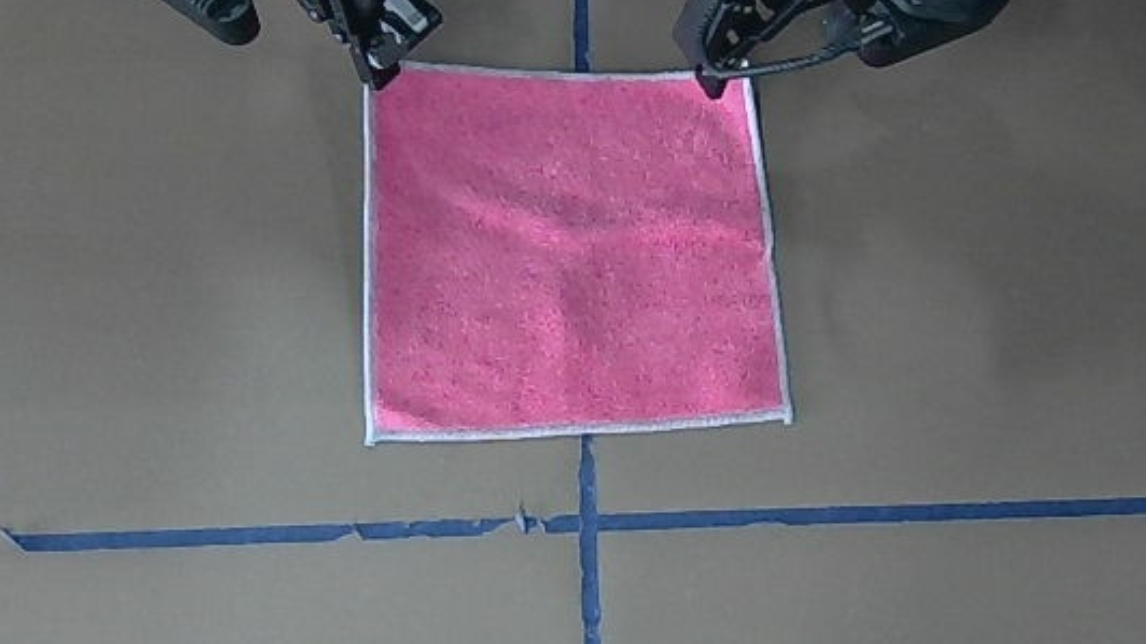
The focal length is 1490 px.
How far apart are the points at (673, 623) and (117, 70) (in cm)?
49.8
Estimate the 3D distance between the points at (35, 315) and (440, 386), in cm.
24.4
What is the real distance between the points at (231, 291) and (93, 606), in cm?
19.6
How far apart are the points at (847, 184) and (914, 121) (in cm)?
6.9
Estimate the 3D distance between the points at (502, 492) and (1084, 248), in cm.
38.7
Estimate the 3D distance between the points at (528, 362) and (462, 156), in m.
0.14
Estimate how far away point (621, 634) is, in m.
0.81
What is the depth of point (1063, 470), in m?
0.86
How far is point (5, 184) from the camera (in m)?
0.91
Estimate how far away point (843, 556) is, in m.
0.83
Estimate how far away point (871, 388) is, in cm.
88.0
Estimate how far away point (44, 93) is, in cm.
92.9
